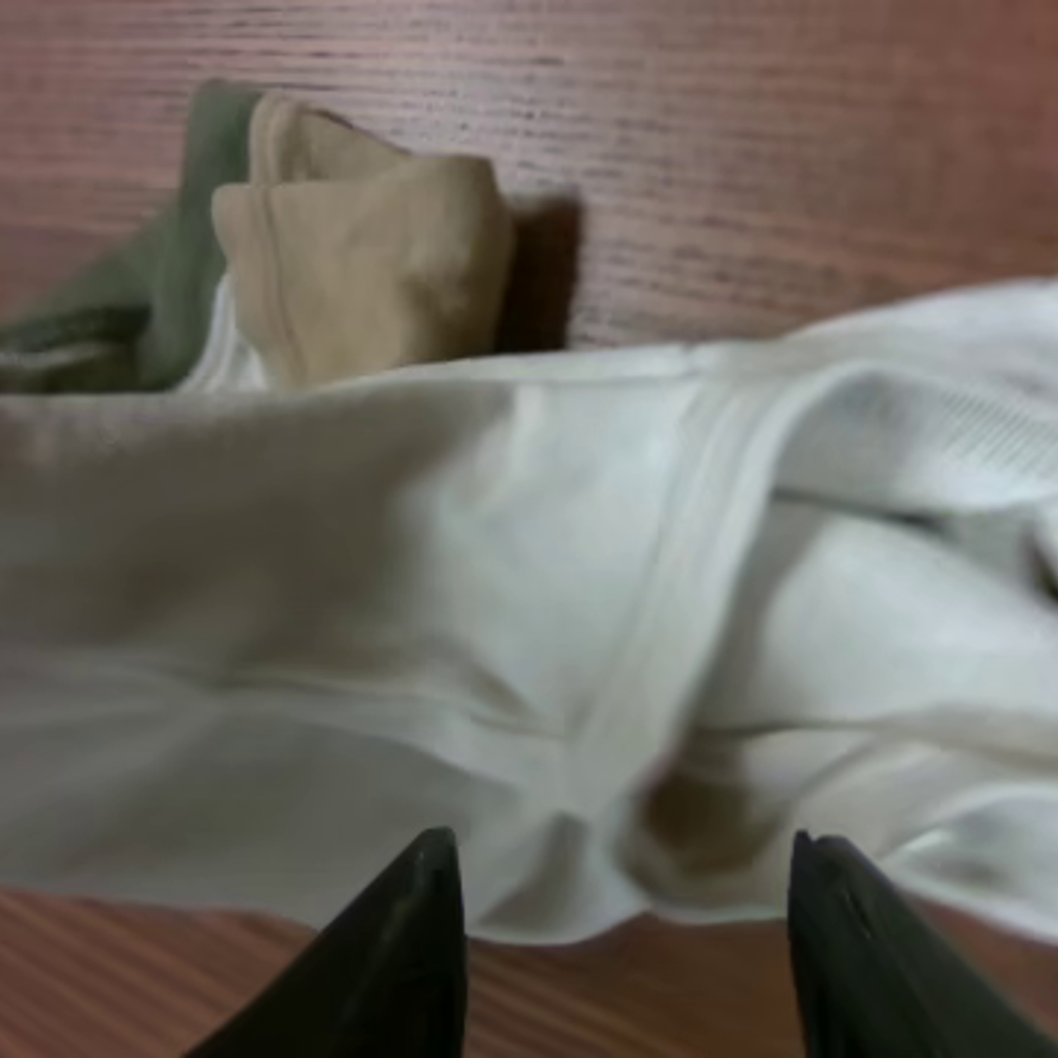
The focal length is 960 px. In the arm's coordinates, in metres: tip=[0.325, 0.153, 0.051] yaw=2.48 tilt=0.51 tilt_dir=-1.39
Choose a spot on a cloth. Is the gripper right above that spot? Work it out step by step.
Cloth: pixel (909, 577)
Spot straight below the gripper: (735, 780)
Gap right in the image ≈ 0.021 m
Gap up in the image ≈ 0.027 m
Image right, in the arm's axes = (cos(yaw), sin(yaw)) = (cos(2.48), sin(2.48)) = (-0.789, 0.614)
Image up, in the arm's axes = (-sin(yaw), cos(yaw)) = (-0.614, -0.789)
Move = gap right × image right + gap up × image up = 0.021 × (-0.789, 0.614) + 0.027 × (-0.614, -0.789) = (-0.033, -0.008) m
Goal = tip + move = (0.325, 0.153) + (-0.033, -0.008) = (0.292, 0.145) m
Length of the move = √((-0.033)² + (-0.008)²) = 0.034 m
Lined up (within 0.02 m)? 0.034 ≥ 0.02, so no
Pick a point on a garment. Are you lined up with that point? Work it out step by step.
Garment: pixel (354, 233)
Spot straight below the gripper: (735, 780)
Gap right in the image ≈ -0.072 m
Gap up in the image ≈ 0.077 m
Image right, in the arm's axes = (cos(yaw), sin(yaw)) = (cos(2.48), sin(2.48)) = (-0.789, 0.614)
Image up, in the arm's axes = (-sin(yaw), cos(yaw)) = (-0.614, -0.789)
Move = gap right × image right + gap up × image up = -0.072 × (-0.789, 0.614) + 0.077 × (-0.614, -0.789) = (0.010, -0.105) m
Goal = tip + move = (0.325, 0.153) + (0.010, -0.105) = (0.335, 0.048) m
Length of the move = √(0.010² + (-0.105)²) = 0.105 m
Lined up (within 0.02 m)? 0.105 ≥ 0.02, so no
